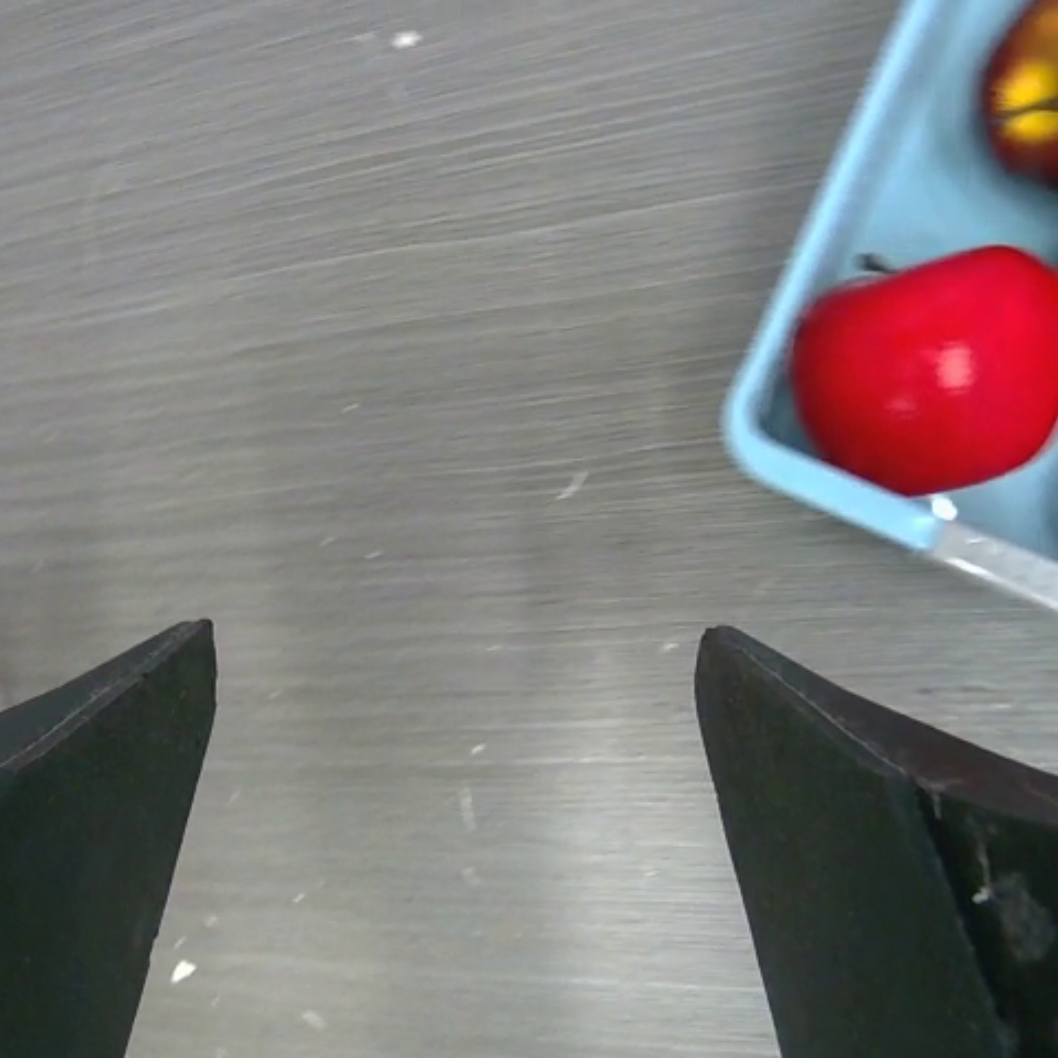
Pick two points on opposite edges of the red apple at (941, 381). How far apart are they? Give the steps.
Real size ≈ 6.5 cm
Opposite edges: (913, 267), (967, 485)
Apparent size = √((967 - 913)² + (485 - 267)²) = 225 px
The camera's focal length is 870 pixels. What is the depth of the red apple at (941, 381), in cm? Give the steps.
Depth = focal length · real size / apparent size = 870 · 6.5 / 225 = 25.1 cm
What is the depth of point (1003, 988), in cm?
6.6
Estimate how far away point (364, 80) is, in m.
0.38
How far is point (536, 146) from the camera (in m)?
0.36
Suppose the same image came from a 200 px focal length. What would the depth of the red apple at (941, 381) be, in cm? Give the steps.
Depth = focal length · real size / apparent size = 200 · 6.5 / 225 = 5.8 cm
